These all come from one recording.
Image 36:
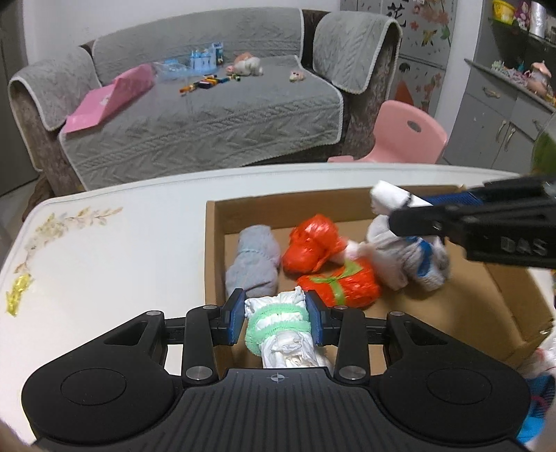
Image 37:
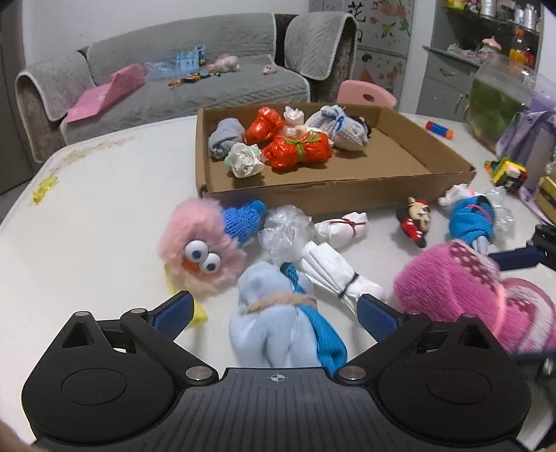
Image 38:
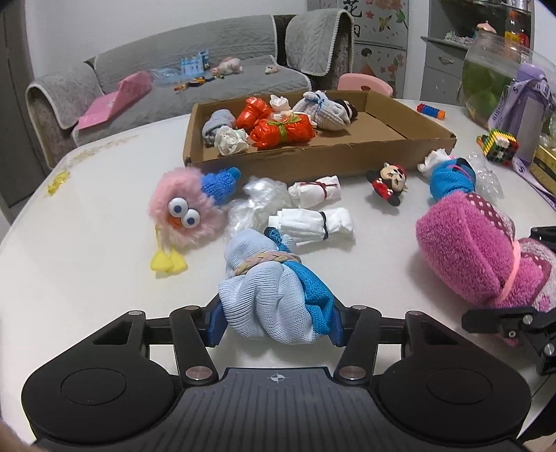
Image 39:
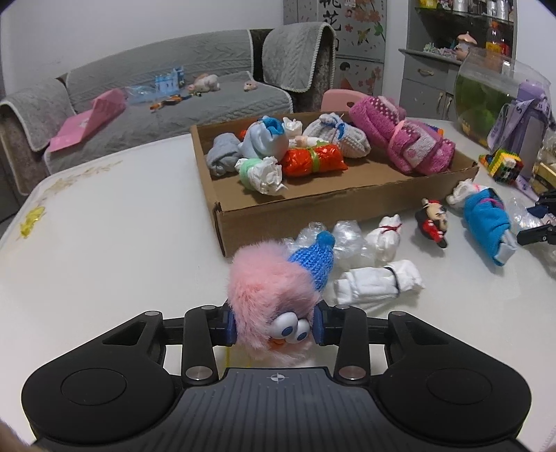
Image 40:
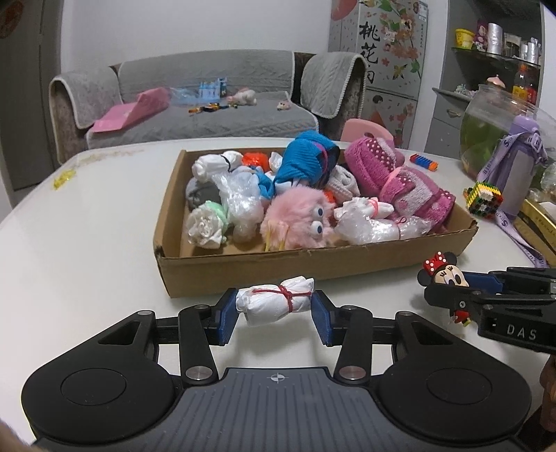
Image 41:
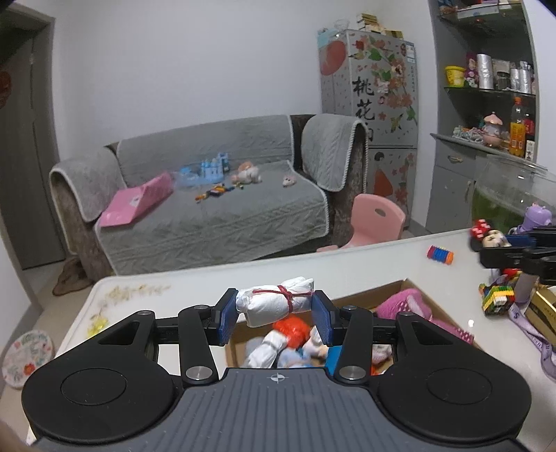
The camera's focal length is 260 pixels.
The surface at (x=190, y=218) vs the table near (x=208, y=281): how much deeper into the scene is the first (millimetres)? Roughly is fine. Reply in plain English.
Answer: The depth of the surface at (x=190, y=218) exceeds that of the table near (x=208, y=281) by 594 millimeters.
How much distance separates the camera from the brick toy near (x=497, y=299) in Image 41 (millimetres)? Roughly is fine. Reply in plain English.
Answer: Relative to the camera, the brick toy near (x=497, y=299) in Image 41 sits at a depth of 328 millimeters.
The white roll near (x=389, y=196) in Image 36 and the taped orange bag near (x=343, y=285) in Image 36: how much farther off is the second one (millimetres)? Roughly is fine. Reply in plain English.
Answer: Relative to the white roll near (x=389, y=196) in Image 36, the taped orange bag near (x=343, y=285) in Image 36 is further back by 29 millimeters.
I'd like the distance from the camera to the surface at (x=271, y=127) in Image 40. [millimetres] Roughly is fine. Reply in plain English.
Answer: In camera coordinates, the surface at (x=271, y=127) in Image 40 has a depth of 1108 millimeters.
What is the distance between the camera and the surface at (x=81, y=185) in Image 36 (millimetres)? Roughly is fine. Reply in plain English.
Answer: The camera depth at the surface at (x=81, y=185) in Image 36 is 904 millimeters.
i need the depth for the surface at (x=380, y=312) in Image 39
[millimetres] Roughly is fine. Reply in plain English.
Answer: The surface at (x=380, y=312) in Image 39 lies at roughly 165 millimeters from the camera.
